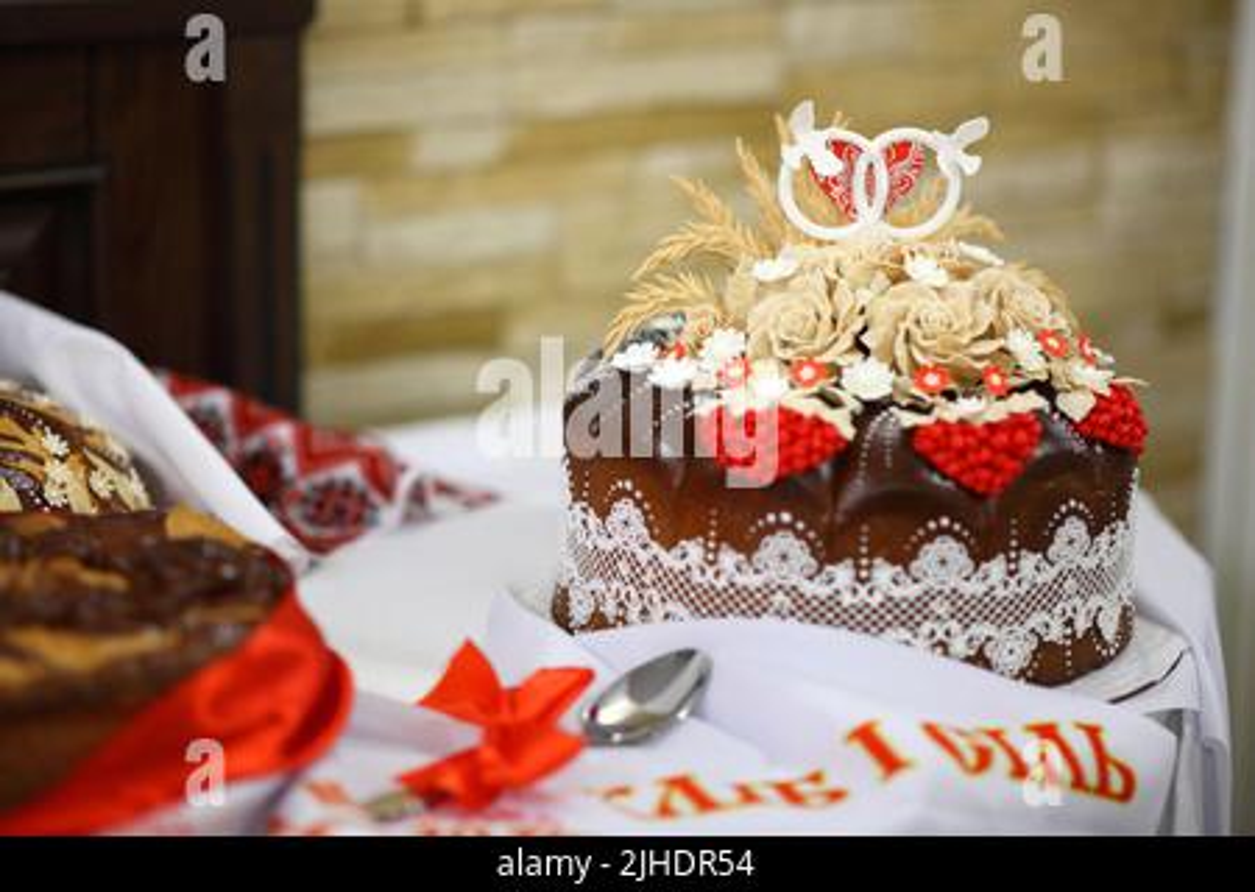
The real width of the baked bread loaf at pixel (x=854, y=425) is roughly 0.9 ft.
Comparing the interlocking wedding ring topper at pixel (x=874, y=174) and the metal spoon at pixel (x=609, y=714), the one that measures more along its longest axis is the metal spoon.
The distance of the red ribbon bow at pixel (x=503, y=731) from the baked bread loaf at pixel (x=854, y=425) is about 0.8 ft.
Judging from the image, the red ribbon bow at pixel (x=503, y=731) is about 0.3 ft long.
